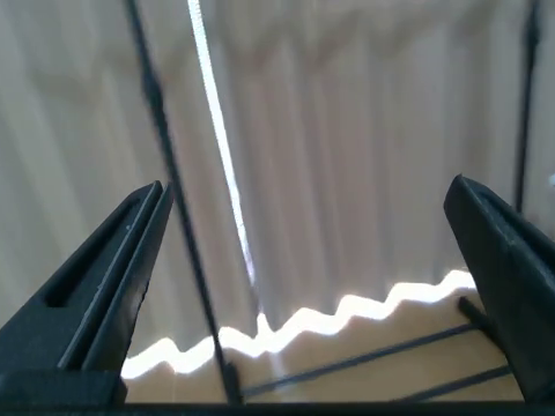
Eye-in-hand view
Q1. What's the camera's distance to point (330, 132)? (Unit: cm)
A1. 99.3 cm

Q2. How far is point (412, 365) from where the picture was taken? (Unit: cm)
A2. 100.1 cm

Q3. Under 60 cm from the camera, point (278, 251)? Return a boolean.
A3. False

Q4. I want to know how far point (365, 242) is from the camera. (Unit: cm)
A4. 112.1 cm

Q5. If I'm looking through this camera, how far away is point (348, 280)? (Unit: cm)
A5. 117.9 cm

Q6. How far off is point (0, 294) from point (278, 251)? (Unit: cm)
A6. 76.3 cm

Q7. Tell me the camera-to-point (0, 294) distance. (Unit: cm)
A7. 101.5 cm

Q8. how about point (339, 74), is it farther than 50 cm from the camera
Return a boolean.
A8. True

